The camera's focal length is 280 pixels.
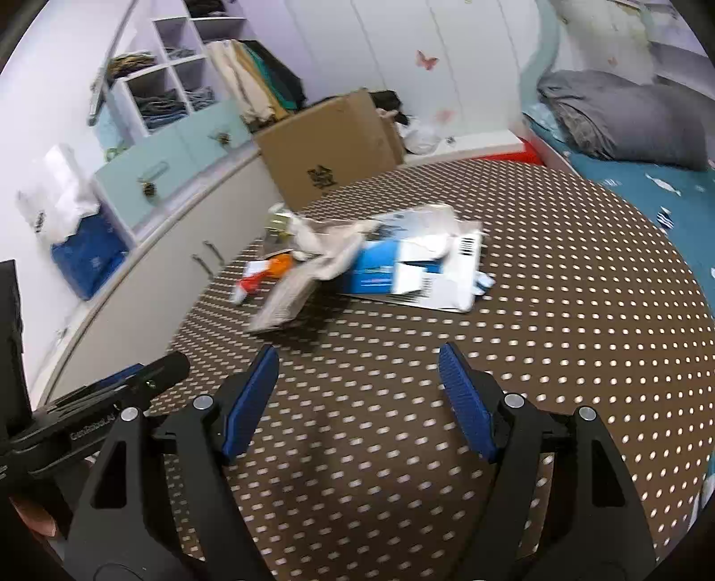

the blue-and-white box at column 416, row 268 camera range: 20 centimetres
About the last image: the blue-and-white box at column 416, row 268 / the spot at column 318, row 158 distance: 95 centimetres
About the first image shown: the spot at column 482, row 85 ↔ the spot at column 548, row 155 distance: 55 centimetres
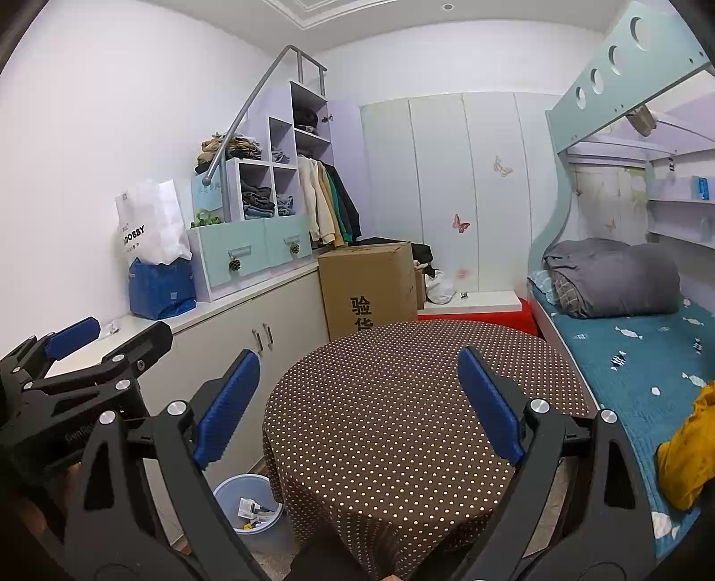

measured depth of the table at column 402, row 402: 41 centimetres
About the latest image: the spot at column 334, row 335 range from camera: 153 centimetres
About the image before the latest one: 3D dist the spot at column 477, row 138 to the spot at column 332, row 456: 157 centimetres
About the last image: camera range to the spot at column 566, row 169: 140 centimetres
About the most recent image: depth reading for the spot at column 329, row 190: 163 centimetres
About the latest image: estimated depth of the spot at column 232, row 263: 104 centimetres
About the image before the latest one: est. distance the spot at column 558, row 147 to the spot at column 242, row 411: 136 centimetres
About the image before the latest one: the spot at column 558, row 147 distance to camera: 88 centimetres
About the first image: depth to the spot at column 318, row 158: 101 centimetres
